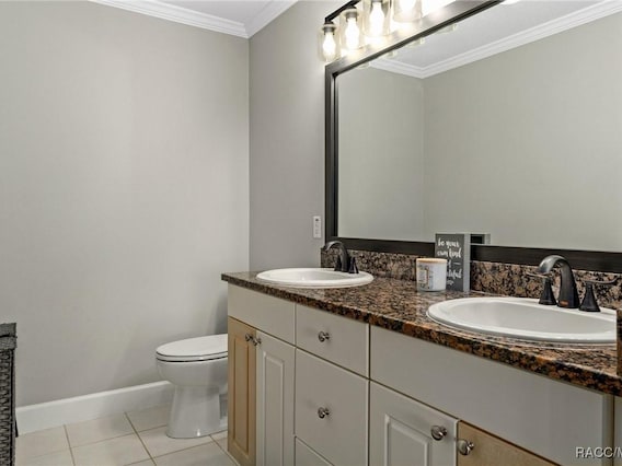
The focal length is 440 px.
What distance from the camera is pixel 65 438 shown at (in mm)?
2278

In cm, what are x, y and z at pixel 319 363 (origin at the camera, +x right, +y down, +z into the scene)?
(3, 42, 141)

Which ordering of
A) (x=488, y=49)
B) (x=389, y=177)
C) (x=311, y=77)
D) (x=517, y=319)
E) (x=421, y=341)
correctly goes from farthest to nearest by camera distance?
(x=311, y=77), (x=389, y=177), (x=488, y=49), (x=517, y=319), (x=421, y=341)

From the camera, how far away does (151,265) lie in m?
2.70

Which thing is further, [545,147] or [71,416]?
[71,416]

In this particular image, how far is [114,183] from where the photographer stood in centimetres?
256

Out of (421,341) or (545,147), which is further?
(545,147)

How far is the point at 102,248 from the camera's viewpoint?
2.54 m

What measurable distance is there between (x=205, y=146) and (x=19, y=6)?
1194mm

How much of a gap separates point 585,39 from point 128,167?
7.57ft

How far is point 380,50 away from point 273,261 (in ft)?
4.62

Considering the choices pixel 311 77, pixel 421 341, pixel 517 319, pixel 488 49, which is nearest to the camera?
pixel 421 341

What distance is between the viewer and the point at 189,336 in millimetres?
2844

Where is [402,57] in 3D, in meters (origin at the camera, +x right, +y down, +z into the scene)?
(0.39, -0.74, 1.86)

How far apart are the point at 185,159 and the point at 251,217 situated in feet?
1.90

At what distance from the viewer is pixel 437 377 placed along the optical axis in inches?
39.5

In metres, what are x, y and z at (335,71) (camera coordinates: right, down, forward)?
(0.12, -0.81, 2.20)

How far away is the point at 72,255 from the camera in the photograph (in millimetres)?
2453

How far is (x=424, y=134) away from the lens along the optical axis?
69.7 inches

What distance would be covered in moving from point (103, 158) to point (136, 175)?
202 mm

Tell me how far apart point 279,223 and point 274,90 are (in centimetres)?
84

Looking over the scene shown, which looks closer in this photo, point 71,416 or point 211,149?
point 71,416

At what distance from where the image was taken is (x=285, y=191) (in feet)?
8.67
